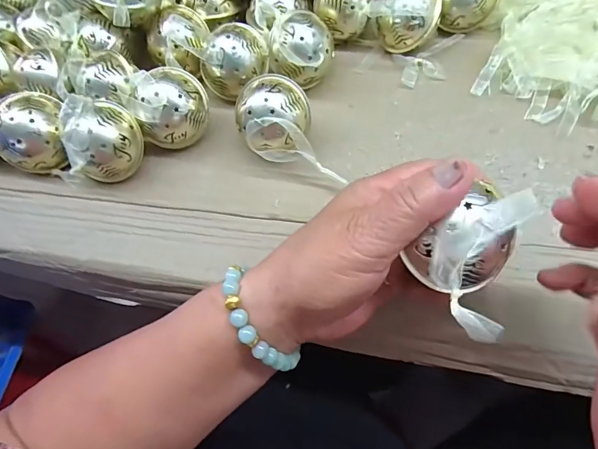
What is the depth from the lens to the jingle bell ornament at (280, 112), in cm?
31.5
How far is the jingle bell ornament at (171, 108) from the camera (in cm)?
32.9
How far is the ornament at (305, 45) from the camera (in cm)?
34.2
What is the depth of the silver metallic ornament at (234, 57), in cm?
34.0
